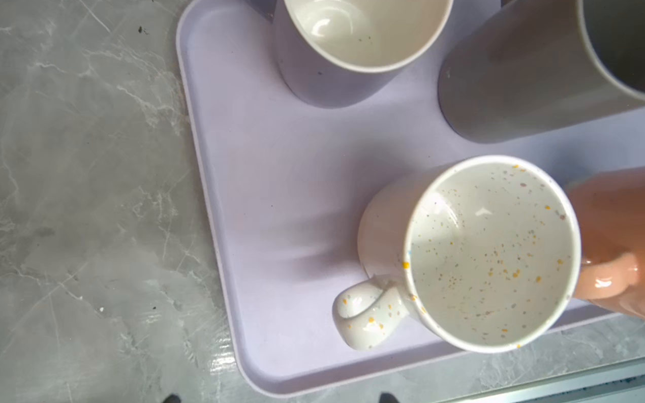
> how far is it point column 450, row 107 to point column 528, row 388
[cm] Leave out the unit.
21.6
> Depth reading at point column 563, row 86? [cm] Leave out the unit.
18.6
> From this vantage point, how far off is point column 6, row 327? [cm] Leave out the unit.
21.0
